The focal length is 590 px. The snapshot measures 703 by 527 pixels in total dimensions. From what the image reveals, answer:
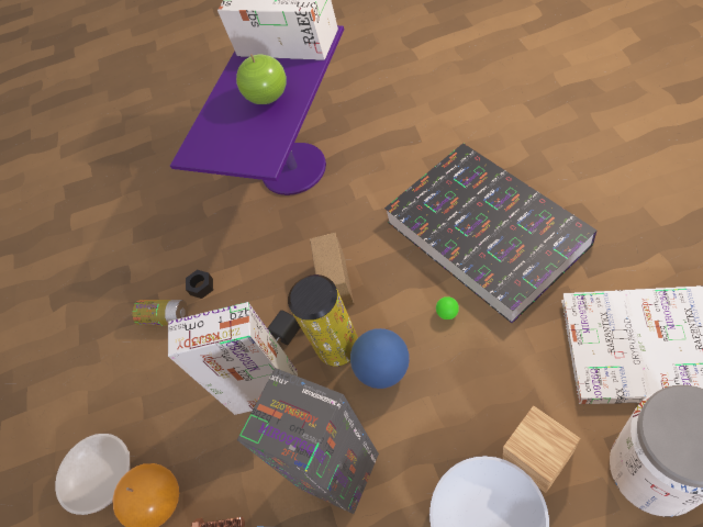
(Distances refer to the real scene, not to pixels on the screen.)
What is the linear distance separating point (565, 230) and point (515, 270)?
0.272ft

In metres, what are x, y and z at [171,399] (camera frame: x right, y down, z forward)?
(-0.219, 0.165, 0.734)

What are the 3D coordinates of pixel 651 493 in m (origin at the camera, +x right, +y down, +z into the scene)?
(0.263, 0.201, 0.519)

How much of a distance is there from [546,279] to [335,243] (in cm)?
25.7

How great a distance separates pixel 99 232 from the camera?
0.902m

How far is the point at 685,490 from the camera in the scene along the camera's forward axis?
0.476 meters

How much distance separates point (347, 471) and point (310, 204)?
1.336ft

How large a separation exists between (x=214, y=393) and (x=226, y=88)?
0.393 meters

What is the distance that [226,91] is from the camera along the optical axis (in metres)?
0.775

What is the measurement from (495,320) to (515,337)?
31 millimetres

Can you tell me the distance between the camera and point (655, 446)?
480mm

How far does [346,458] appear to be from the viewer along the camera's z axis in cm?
54.7

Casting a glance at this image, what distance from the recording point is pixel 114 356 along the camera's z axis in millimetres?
782

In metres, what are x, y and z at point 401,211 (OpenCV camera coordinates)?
(0.065, -0.069, 0.774)

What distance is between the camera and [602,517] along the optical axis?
0.579 m

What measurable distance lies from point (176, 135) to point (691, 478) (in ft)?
2.790

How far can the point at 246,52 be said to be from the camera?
2.618 ft

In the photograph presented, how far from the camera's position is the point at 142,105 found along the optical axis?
104.0 centimetres
